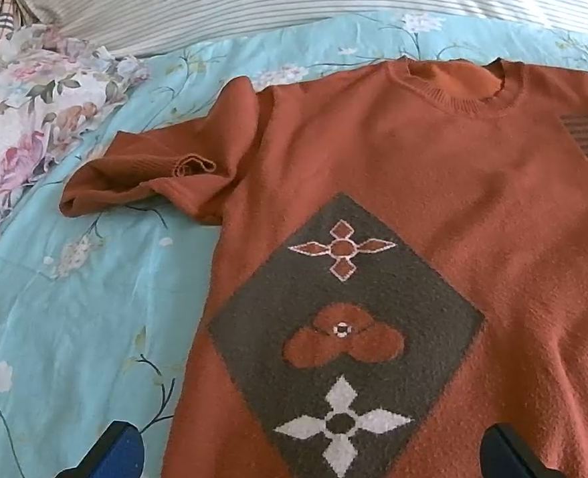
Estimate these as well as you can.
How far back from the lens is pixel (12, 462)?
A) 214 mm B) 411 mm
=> A
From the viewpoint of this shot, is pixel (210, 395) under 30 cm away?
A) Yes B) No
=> A
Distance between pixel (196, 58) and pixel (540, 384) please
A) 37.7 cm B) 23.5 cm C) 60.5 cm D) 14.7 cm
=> C
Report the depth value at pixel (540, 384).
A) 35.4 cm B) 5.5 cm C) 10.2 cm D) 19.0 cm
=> D
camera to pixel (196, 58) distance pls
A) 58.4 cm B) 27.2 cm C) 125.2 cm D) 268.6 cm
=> A
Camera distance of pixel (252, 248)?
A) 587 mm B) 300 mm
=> B
